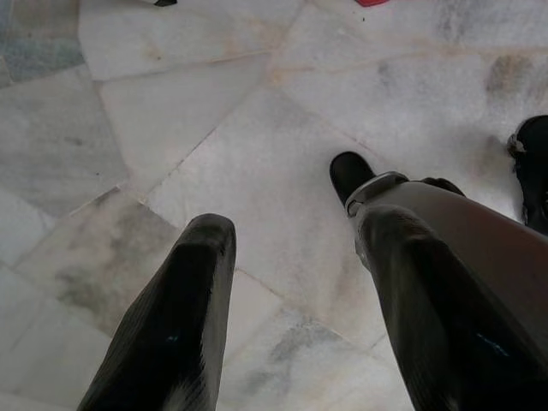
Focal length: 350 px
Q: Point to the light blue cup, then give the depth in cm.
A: This image doesn't seem to have a light blue cup in it.
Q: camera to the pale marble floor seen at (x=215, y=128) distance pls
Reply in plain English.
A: From the lens, the pale marble floor seen at (x=215, y=128) is about 64.1 centimetres away.
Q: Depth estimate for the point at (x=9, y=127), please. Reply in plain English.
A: Seen from the camera, the point at (x=9, y=127) lies at a depth of 70.7 centimetres.
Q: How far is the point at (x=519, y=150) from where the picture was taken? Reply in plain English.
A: The point at (x=519, y=150) sits 58.4 centimetres from the camera.
